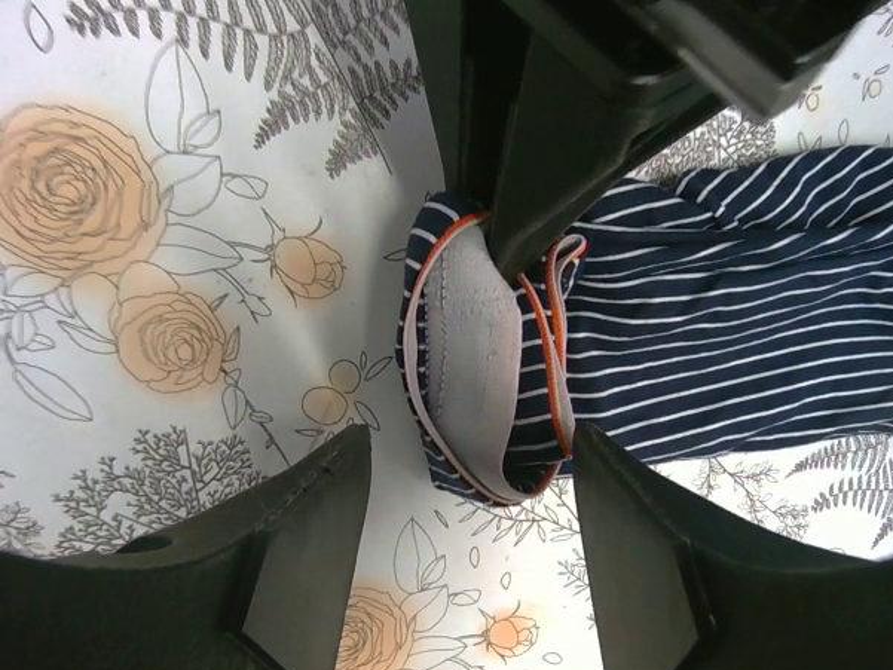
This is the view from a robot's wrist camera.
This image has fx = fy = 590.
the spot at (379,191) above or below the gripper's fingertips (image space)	above
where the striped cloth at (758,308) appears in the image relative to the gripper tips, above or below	above
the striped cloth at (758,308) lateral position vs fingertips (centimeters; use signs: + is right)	+9
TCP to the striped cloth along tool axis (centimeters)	5
